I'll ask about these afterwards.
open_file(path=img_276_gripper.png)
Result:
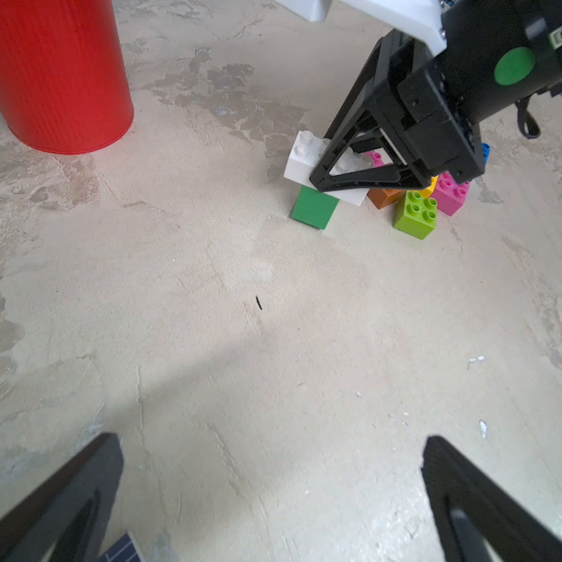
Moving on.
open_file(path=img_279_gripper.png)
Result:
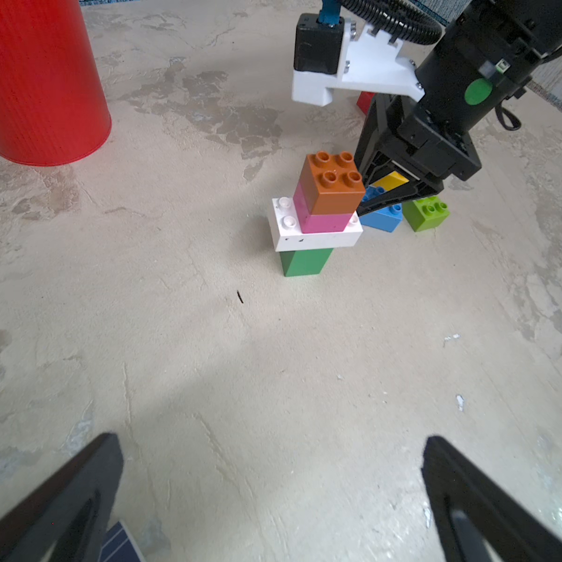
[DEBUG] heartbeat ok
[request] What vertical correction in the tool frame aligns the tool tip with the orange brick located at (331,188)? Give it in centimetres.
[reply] up by 4.4 centimetres
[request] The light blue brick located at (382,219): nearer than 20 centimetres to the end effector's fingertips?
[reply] no
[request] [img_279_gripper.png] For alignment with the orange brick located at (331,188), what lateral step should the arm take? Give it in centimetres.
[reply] right by 3.3 centimetres
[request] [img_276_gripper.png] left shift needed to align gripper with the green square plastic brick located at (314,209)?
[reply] no
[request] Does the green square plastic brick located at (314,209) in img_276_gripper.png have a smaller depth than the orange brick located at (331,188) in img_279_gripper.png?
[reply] no
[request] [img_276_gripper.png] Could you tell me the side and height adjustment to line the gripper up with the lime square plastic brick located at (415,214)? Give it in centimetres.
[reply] right by 12.7 centimetres, up by 0.2 centimetres
